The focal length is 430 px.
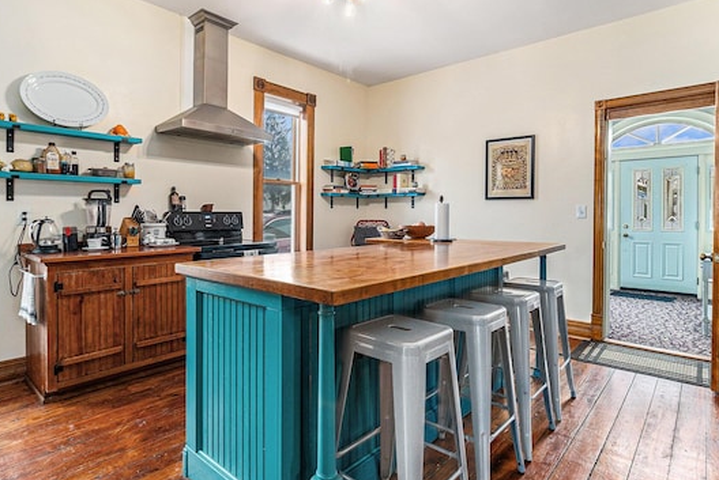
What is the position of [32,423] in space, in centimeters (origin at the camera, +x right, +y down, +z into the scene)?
(-177, 99, 232)

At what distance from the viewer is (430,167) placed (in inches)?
199

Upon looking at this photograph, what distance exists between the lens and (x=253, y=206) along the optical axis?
14.2 feet

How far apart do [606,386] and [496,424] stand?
107cm

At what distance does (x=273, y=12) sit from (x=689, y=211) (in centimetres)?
610

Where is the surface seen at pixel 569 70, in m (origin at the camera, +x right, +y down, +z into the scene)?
(1.97, -1.60, 4.07)

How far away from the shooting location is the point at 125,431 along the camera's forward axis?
88.5 inches

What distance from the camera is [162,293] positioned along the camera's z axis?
3.05 meters

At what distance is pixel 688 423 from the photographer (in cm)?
243

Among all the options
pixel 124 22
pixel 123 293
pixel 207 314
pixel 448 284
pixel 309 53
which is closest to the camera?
pixel 207 314

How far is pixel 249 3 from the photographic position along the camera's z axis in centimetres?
342

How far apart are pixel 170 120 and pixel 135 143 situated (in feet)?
1.08

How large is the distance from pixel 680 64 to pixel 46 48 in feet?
15.9

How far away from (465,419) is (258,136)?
2.81 metres

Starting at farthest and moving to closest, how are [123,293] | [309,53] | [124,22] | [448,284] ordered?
[309,53] → [124,22] → [123,293] → [448,284]

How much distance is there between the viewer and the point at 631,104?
3.75 metres

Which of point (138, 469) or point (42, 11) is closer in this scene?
point (138, 469)

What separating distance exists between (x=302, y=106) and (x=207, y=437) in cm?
385

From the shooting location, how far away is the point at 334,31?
3.99 meters

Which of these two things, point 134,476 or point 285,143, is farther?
point 285,143

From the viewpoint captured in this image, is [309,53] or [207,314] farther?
[309,53]

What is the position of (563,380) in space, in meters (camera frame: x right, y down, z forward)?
(1.42, 0.98, 3.07)

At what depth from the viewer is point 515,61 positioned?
14.4ft
